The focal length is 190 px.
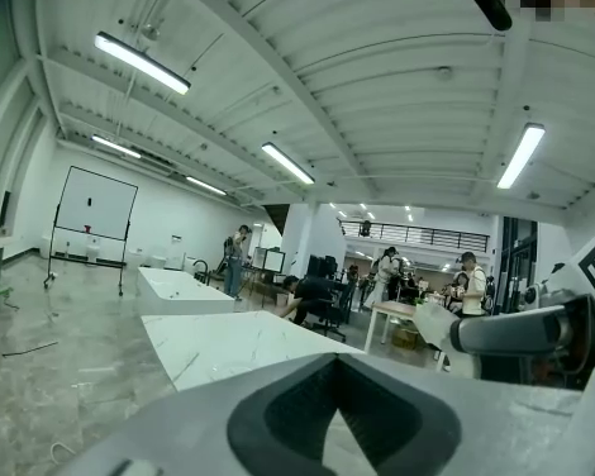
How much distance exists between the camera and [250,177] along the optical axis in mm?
4812

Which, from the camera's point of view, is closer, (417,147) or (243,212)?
(417,147)

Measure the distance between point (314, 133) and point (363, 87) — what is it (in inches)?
41.46

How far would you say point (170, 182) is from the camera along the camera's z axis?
4.517 m

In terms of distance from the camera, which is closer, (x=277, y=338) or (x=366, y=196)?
(x=277, y=338)

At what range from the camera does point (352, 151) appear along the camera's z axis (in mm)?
2713

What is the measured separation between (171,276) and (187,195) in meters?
2.981

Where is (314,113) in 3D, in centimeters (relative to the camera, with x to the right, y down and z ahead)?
(14.7, -139.1, 195.5)

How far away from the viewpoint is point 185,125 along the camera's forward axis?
2.640 metres

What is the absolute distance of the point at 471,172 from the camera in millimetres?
2061

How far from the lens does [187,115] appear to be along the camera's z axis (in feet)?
8.600

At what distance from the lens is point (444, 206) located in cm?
287.7

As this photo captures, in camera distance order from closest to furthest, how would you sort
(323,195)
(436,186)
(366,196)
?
(436,186) → (366,196) → (323,195)

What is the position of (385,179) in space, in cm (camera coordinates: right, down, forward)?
(157.9, -112.0, 322.5)

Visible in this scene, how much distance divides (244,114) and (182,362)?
9.563ft

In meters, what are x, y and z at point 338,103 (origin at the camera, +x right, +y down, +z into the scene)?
(0.402, -1.517, 1.892)

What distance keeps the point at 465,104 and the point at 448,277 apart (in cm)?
549.3

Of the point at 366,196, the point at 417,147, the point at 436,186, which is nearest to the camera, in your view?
the point at 417,147

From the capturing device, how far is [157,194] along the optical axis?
4458 millimetres

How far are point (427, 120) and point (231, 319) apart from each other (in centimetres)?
253.5

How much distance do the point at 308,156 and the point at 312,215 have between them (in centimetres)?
158.7

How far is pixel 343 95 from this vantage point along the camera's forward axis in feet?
5.793

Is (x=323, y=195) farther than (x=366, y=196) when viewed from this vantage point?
Yes
